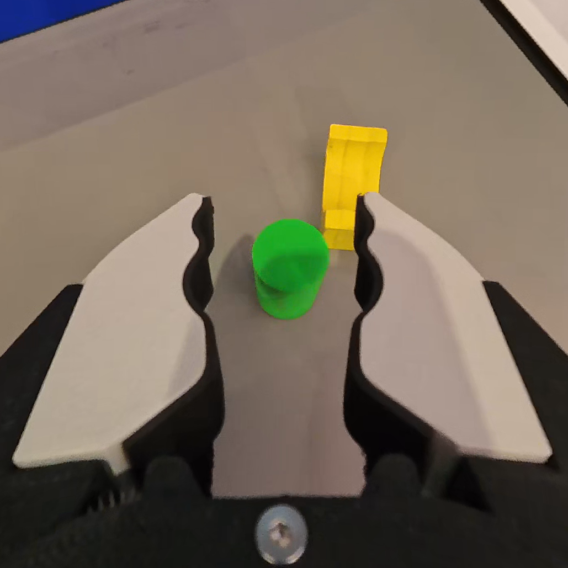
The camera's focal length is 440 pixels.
How far is the surface at column 55, row 92 from where the picture was taken? (Unit: inches) Format: JSON -> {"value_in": 10.3}
dist the green cylinder at column 289, row 267 to the yellow arch block at column 352, row 176? (Unit: inches) Format: JSON -> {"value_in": 3.7}
Looking at this photo, what's the depth of the yellow arch block at column 352, row 176? (Unit: inches) Format: JSON -> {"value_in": 9.4}
